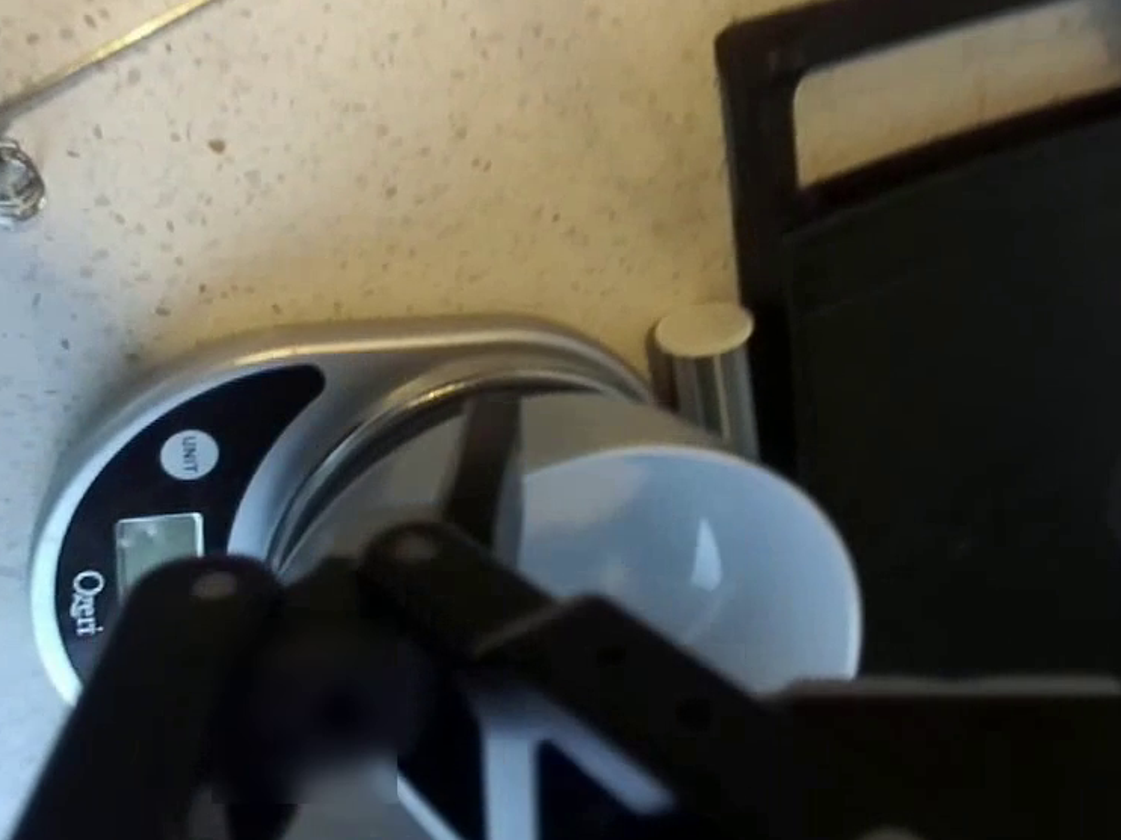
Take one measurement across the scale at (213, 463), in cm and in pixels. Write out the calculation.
Physical span ~ 16.4 cm
Edges: (30, 579), (533, 320)
Span in pixels = sqrt((533 - 30)**2 + (579 - 320)**2) = 566 px
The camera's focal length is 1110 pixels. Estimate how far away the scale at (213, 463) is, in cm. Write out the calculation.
Distance = focal length * physical span / span in pixels = 1110 * 16.4 / 566 = 32.2 cm
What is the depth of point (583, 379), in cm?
35.2
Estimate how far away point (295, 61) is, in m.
0.313
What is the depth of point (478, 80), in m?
0.339
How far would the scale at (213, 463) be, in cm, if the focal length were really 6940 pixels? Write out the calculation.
Distance = focal length * physical span / span in pixels = 6940 * 16.4 / 566 = 201.1 cm
